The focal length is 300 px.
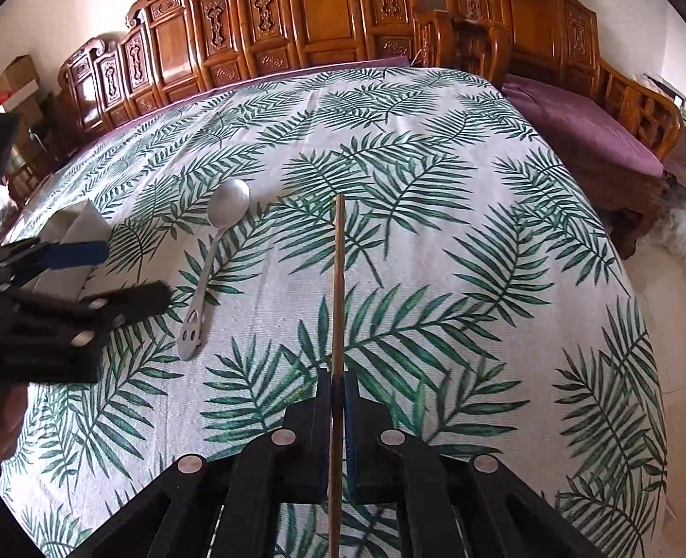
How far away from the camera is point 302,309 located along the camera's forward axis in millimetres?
182

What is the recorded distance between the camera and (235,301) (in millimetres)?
192

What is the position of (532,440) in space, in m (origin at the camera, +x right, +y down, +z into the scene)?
(0.101, 0.082, 0.118)

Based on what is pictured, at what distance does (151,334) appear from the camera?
0.603 feet

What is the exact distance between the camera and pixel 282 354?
0.543 ft

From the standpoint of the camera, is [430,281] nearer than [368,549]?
No

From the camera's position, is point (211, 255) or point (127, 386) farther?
point (211, 255)

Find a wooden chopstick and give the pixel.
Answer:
(338, 269)

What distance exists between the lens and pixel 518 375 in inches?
5.53

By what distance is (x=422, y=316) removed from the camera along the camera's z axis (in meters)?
0.170

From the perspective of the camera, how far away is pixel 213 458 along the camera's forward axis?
0.430 ft

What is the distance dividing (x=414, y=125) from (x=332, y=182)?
0.145 metres

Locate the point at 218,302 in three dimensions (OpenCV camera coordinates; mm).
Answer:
(-86, 15, 194)

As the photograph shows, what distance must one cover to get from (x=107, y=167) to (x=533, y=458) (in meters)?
0.733

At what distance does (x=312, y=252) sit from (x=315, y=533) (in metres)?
0.175

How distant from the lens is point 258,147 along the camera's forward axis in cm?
32.0

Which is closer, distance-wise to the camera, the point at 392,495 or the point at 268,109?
the point at 392,495

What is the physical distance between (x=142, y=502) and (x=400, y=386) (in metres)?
0.130
